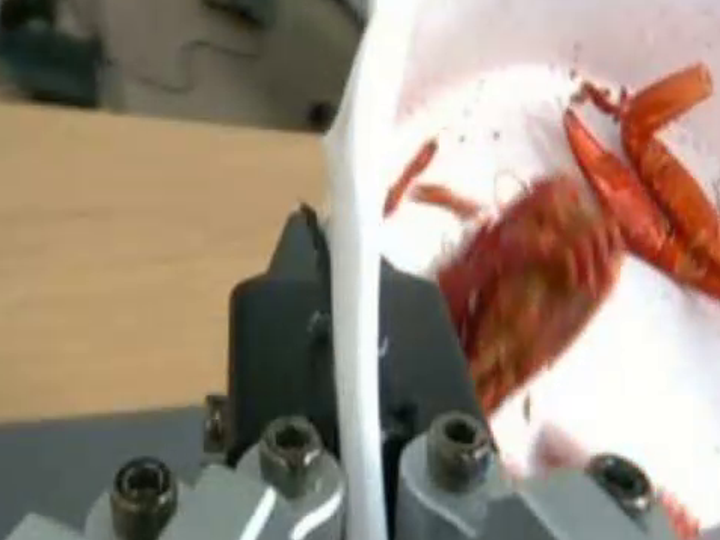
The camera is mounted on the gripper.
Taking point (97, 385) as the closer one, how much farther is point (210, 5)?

244.6 centimeters

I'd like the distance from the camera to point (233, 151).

73.4 centimeters

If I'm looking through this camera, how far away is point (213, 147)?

72.0 centimeters

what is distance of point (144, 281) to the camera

55.3 centimeters

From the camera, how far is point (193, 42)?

265.5 centimeters

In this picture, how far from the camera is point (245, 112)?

251.4 centimeters

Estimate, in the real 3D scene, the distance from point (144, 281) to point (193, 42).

224.1 centimeters

